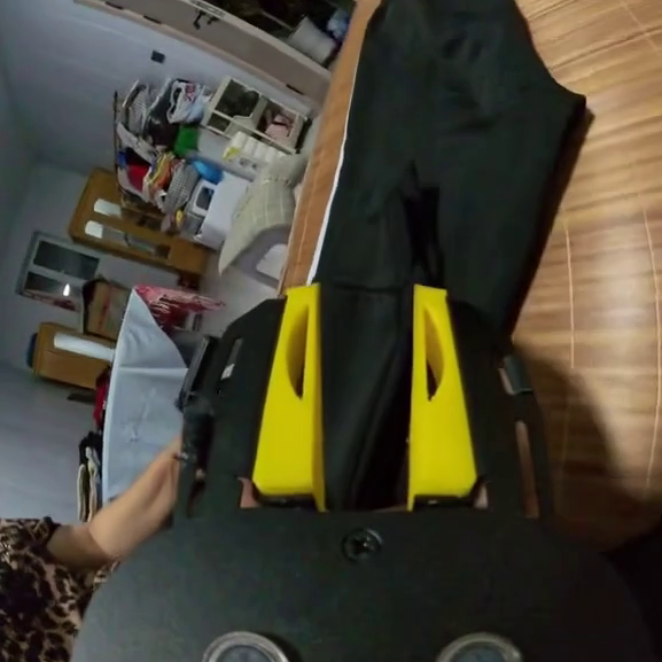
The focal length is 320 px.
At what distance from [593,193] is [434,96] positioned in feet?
0.850

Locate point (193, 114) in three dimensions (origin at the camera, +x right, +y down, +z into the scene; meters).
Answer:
(-1.286, -1.870, 2.313)

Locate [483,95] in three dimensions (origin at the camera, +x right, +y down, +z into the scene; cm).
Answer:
(16.5, -26.1, 26.8)

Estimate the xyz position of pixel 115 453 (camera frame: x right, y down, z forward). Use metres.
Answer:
(-0.975, 0.560, 1.220)

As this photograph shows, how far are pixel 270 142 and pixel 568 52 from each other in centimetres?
293.2

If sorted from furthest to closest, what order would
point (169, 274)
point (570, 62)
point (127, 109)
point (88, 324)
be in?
point (169, 274) > point (88, 324) > point (127, 109) > point (570, 62)

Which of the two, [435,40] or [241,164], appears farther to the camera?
[241,164]

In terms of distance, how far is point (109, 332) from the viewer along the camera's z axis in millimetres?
4034

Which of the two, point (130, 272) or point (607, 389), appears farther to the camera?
point (130, 272)

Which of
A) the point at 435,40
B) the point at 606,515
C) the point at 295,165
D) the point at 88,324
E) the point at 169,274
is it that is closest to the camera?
the point at 606,515

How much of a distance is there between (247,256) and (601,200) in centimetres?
118.7

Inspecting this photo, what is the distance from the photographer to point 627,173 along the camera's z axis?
0.533 feet

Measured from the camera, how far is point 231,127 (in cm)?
246.5

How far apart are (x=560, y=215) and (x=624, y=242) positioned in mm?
63

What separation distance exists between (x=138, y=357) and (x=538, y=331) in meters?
1.560

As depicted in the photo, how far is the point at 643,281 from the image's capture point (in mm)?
155

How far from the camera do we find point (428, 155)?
335 mm

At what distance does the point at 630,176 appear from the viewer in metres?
0.160

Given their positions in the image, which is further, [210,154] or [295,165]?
[210,154]

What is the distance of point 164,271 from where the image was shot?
5.058 metres

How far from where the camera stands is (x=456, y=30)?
28.6 cm

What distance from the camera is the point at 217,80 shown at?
2.335m

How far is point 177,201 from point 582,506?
10.762ft
